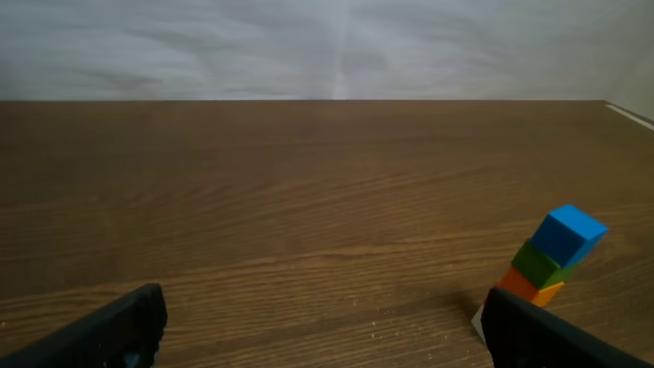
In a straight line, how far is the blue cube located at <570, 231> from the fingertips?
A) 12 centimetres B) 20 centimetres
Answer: B)
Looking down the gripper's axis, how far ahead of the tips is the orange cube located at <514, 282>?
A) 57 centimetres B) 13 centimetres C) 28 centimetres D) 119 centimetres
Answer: B)
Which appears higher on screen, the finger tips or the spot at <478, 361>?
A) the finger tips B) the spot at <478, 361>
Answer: A)
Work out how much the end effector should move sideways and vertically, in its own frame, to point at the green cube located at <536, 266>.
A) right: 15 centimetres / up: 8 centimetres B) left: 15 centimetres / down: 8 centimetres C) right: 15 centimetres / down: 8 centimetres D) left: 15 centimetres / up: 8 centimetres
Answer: C)
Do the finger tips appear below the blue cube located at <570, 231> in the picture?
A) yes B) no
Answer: A)
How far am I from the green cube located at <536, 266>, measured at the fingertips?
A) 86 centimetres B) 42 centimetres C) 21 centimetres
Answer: C)
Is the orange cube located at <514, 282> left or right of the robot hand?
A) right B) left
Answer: A)
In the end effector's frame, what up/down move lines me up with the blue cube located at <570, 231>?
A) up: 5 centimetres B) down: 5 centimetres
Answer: B)
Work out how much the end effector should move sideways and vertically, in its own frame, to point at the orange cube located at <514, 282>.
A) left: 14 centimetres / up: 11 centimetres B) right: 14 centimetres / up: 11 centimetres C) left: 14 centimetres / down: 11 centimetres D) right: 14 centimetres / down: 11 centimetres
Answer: D)
